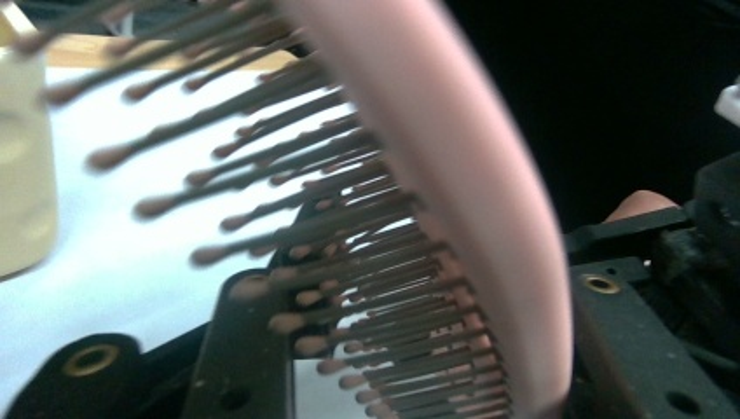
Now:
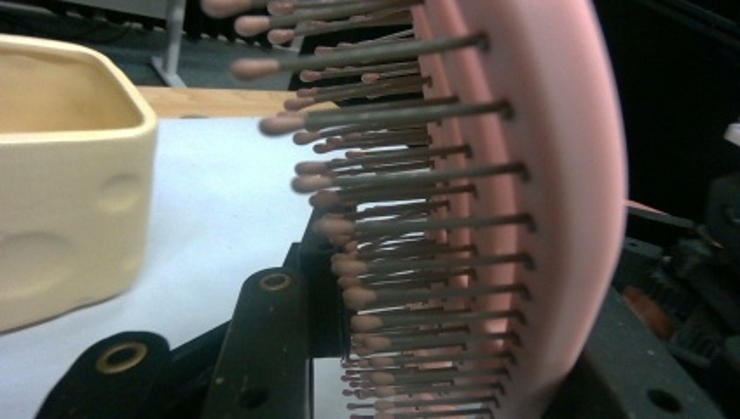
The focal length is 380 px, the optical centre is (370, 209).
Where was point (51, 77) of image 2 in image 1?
out of view
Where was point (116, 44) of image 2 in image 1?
out of view
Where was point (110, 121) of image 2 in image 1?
out of view
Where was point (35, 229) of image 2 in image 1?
out of view
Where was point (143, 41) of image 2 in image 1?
out of view
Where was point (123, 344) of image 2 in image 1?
on the gripper
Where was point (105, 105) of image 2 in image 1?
out of view
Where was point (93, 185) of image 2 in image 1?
out of view
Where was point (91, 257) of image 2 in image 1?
out of view
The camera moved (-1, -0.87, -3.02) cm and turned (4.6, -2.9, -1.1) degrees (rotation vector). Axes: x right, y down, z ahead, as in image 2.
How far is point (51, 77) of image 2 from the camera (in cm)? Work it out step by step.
In image 1: out of view, so can't triangulate
Depth by eye ≈ 18.6 cm
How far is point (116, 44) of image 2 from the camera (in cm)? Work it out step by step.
In image 1: out of view, so can't triangulate
Depth by eye ≈ 167.3 cm
